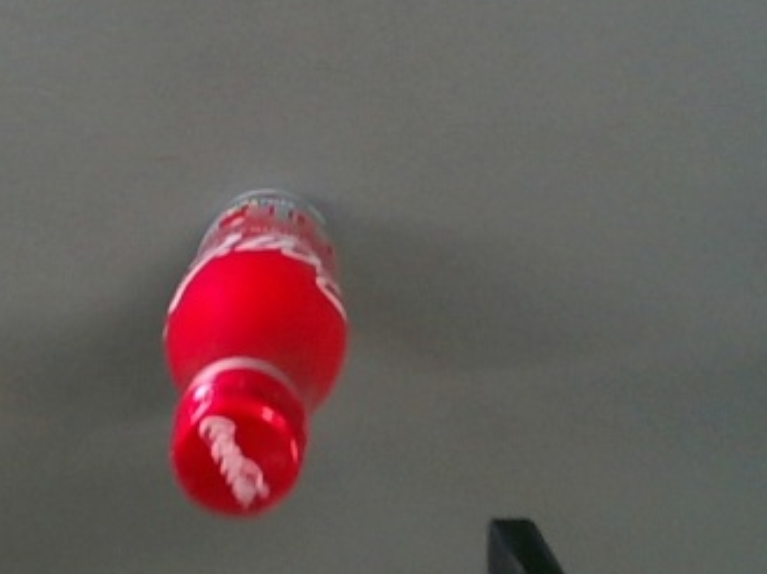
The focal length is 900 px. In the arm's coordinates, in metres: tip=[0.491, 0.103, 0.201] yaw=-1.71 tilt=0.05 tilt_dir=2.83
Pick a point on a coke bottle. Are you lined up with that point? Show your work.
Coke bottle: pixel (256, 321)
Where the gripper would land: (219, 503)
Offset right in the picture ≈ 0.007 m
Offset up in the picture ≈ 0.023 m
Picture right, in the arm's axes = (cos(yaw), sin(yaw)) = (cos(-1.71), sin(-1.71)) = (-0.139, -0.990)
Picture up, in the arm's axes = (-sin(yaw), cos(yaw)) = (0.990, -0.139)
Move = offset right × picture right + offset up × picture up = 0.007 × (-0.139, -0.990) + 0.023 × (0.990, -0.139) = (0.022, -0.010) m
Goal = tip + move = (0.491, 0.103) + (0.022, -0.010) = (0.513, 0.093) m
Distance to move = √(0.022² + (-0.010)²) = 0.024 m
Lined up (within 0.02 m)? 0.024 ≥ 0.02, so no
